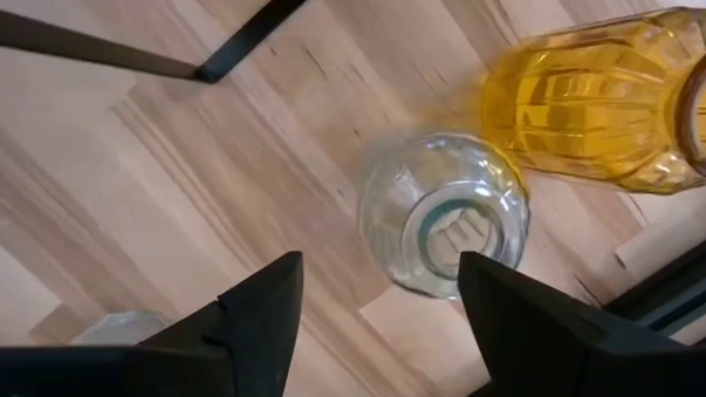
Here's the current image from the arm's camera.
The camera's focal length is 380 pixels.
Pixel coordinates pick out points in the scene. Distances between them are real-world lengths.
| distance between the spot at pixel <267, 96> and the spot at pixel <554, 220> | 16.7 cm |
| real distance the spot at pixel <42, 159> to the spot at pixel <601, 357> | 25.5 cm |
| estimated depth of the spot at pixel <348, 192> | 20.5 cm |
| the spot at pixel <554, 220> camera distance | 20.7 cm |
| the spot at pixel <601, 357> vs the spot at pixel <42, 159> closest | the spot at pixel <601, 357> |
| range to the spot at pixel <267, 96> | 19.4 cm |
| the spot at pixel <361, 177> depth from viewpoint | 20.3 cm |
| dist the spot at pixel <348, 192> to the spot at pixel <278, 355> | 13.1 cm |
